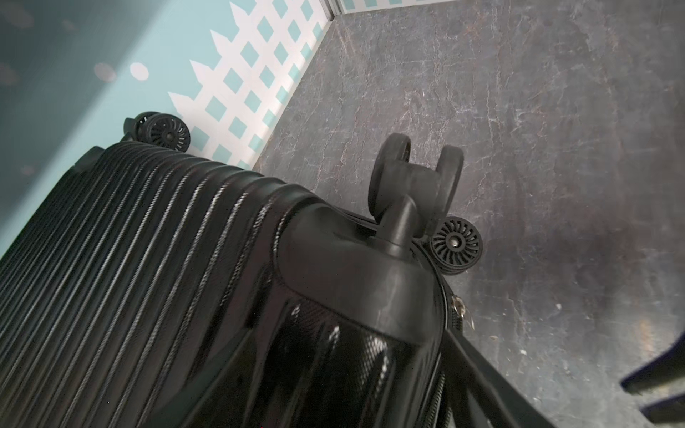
[request] How far does point (135, 334) lie from the point of view of this shot? Measure in inches. Roughly is fine. Just the number.
[reply] 5
[request] the depth at point (92, 392)? Measure in inches. Roughly is fine. Just the number.
[reply] 5
[request] please estimate depth for point (548, 57)
Measure in inches. Roughly is fine. Just the number.
[reply] 13
[request] Between point (276, 274) and point (135, 334), how far is it? Measure in inches. Roughly is fine. Just the number.
[reply] 4
[request] Tell me if point (276, 274) is beyond 6in from the camera. Yes or no?
[reply] no
